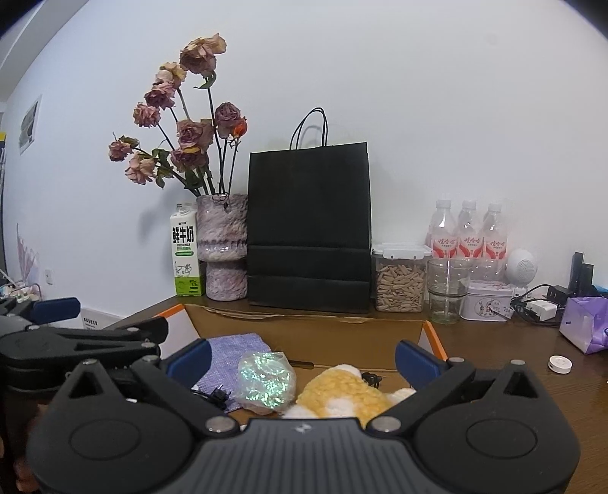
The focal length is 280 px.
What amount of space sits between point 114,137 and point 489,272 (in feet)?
4.02

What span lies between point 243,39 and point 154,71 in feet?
1.15

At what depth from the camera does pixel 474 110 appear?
1.613 feet

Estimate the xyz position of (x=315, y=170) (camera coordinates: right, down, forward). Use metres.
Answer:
(0.020, -0.203, 0.529)

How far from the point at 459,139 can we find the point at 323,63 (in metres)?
0.38

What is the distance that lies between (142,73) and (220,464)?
1140 mm

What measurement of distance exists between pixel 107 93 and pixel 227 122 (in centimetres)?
82.1

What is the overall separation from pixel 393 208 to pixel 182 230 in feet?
1.66

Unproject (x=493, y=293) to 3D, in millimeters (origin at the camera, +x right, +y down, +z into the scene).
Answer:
(363, 36, 457)

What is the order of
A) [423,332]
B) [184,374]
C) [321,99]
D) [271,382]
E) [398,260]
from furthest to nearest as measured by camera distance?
[321,99] → [398,260] → [423,332] → [271,382] → [184,374]

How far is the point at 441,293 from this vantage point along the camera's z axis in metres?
0.49

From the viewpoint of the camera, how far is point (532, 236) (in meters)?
0.51

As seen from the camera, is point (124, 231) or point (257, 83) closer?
point (257, 83)

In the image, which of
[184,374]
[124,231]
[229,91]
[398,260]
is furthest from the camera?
[124,231]

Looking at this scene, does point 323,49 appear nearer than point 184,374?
No

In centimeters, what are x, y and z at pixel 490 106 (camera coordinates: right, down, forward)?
(44.1, -39.9, 47.4)

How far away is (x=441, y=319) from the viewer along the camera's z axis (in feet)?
1.56

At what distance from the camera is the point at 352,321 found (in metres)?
0.33

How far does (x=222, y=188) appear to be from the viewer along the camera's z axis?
1.894 ft

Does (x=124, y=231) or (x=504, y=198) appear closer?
(x=504, y=198)

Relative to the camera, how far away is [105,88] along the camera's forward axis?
2.448 ft

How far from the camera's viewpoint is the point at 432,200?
0.57m

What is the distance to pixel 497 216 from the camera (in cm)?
51.6
